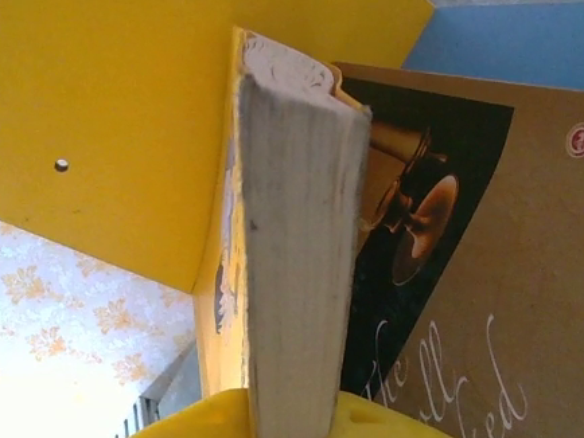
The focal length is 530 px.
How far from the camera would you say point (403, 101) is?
0.196 meters

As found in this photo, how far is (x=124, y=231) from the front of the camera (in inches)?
10.33

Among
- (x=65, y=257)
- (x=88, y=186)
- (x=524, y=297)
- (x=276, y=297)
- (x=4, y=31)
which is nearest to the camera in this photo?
(x=276, y=297)

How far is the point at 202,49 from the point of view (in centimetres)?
24.6

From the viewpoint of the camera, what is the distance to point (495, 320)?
0.420ft

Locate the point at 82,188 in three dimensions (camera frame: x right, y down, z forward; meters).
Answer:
(-0.099, -0.014, 0.249)

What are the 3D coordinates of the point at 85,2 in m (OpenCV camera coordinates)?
(-0.088, -0.093, 0.224)

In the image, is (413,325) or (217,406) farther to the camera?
(413,325)

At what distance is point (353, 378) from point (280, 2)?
6.98 inches

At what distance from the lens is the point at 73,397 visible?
2.486 ft

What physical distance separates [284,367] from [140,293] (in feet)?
2.326

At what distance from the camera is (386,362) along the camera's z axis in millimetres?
158

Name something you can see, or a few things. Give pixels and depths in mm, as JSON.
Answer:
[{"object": "brown book", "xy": [561, 307], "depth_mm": 113}]

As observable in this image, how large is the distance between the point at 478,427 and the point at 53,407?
0.773 meters

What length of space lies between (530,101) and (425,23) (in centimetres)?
16.2

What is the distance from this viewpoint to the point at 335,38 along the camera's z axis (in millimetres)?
266

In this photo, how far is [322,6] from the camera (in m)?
0.258

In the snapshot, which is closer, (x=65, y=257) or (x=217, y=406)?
(x=217, y=406)
